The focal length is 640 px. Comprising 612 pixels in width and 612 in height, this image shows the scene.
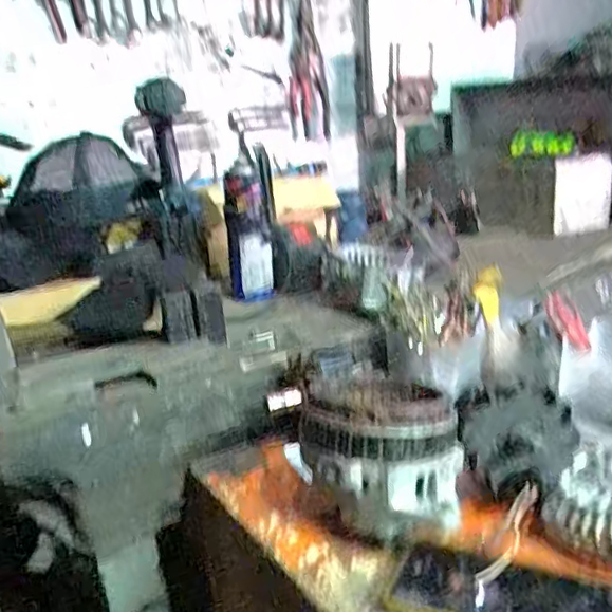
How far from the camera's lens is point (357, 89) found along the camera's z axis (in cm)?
166.7

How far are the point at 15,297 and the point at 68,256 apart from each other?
173mm

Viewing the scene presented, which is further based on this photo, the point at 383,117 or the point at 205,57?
the point at 383,117

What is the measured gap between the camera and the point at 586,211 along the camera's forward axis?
1.393 metres

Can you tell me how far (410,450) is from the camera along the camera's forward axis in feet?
1.674

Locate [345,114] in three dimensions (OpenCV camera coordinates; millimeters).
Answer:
(102, -497, 1678)

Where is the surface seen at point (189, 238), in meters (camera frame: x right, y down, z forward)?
(-0.201, -0.117, 1.119)

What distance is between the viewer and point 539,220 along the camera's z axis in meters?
1.383

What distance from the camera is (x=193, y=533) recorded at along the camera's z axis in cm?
72.1

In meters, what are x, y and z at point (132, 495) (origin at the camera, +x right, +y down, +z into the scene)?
(-0.185, 0.202, 0.688)

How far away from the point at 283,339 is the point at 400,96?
2.981 ft

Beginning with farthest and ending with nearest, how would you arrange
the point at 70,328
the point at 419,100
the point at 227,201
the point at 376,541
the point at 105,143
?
the point at 419,100
the point at 227,201
the point at 105,143
the point at 70,328
the point at 376,541

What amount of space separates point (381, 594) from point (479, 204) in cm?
109.3

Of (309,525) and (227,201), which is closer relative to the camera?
(309,525)

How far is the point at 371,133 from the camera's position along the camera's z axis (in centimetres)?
171.0

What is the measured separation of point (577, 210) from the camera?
1388 mm

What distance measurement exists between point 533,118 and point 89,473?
139.0 centimetres

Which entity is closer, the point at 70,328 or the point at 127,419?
the point at 127,419

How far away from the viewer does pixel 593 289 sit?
42.35 inches

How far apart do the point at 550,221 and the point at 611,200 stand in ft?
0.494

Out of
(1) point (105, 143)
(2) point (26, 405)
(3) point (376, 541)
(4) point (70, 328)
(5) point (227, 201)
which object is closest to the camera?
(3) point (376, 541)

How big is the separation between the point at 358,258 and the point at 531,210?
0.576m

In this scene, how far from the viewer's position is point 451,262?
1.116 metres
